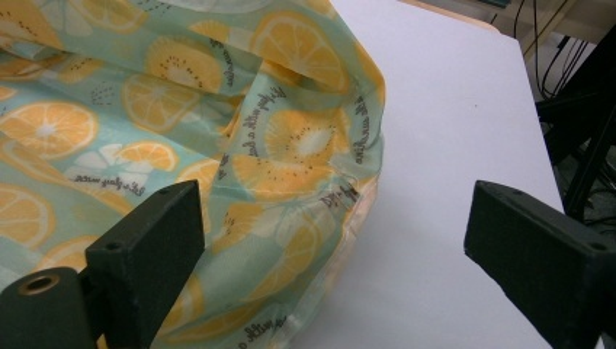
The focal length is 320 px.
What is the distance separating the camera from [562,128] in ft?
3.72

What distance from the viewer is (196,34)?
0.557 feet

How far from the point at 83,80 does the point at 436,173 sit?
234mm

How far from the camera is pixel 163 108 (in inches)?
7.40

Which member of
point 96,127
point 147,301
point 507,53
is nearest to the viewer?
point 147,301

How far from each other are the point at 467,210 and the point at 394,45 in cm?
18.5

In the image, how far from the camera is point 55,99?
0.19m

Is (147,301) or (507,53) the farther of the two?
(507,53)

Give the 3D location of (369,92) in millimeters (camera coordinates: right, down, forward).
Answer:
(28, -36, 139)

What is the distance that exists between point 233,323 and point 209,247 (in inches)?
1.31

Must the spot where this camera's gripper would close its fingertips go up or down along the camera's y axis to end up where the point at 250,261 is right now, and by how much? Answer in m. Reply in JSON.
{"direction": "down", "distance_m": 0.022}

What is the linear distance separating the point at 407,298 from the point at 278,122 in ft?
0.34

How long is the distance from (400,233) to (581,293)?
0.11 metres

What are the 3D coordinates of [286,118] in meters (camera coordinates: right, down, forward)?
(-0.010, -0.027, 0.154)

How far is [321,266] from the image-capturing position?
0.12m

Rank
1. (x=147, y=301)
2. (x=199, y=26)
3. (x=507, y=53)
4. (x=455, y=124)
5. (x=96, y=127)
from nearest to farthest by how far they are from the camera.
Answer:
1. (x=147, y=301)
2. (x=199, y=26)
3. (x=96, y=127)
4. (x=455, y=124)
5. (x=507, y=53)

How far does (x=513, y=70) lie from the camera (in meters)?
0.32

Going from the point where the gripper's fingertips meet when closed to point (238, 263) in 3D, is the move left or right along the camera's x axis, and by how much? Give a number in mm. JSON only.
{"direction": "left", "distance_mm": 31}

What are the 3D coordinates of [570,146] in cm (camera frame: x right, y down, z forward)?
(95.3, -10.2, 113.6)

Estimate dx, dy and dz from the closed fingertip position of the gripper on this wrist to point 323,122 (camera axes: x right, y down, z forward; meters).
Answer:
(-0.001, -0.033, 0.048)

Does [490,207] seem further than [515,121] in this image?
No

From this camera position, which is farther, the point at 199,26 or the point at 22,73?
the point at 22,73

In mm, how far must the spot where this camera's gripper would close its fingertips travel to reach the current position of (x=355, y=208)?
16

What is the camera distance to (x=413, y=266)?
16.4cm

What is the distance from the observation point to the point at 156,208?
0.07 meters

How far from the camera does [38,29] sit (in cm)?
17.5
